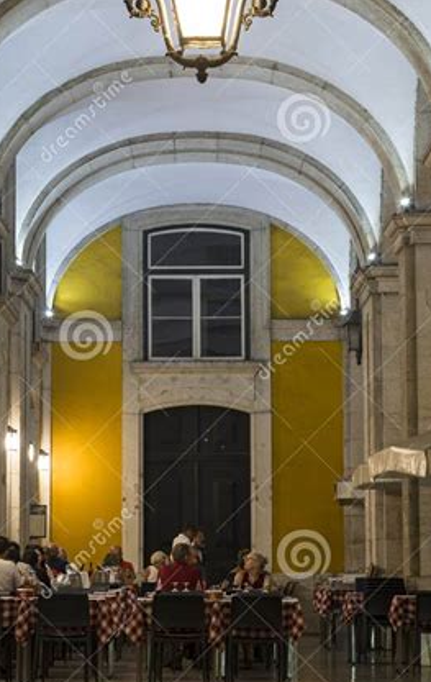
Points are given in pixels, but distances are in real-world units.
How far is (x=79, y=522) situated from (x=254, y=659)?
13.4 m

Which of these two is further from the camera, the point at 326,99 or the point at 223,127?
the point at 223,127

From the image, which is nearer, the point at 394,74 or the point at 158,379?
the point at 394,74

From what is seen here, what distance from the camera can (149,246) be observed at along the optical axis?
32.9 meters

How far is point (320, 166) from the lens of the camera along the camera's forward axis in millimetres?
26561

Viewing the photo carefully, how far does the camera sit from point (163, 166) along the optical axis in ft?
96.2

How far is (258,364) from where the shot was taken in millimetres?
32361

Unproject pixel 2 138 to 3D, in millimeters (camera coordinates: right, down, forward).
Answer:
(-2591, -2459, 21872)

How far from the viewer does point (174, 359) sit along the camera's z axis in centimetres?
3265

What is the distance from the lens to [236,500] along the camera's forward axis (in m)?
32.2

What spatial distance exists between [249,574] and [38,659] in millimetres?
2475

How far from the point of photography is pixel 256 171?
2958cm

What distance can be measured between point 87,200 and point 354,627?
13.0 meters

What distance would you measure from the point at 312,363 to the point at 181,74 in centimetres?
1024

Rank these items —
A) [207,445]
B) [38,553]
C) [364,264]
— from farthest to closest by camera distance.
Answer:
[207,445] > [364,264] > [38,553]

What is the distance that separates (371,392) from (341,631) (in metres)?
4.77

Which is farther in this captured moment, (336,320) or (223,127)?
(336,320)

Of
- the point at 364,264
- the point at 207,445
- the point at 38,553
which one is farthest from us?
the point at 207,445

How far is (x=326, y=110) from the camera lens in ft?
78.5

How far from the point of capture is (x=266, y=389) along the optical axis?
106ft

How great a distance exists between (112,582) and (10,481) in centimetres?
314

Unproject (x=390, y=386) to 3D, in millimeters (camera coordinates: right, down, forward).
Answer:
(2304, 590, 23859)

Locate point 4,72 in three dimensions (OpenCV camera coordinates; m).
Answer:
(-2.47, -3.12, 20.93)
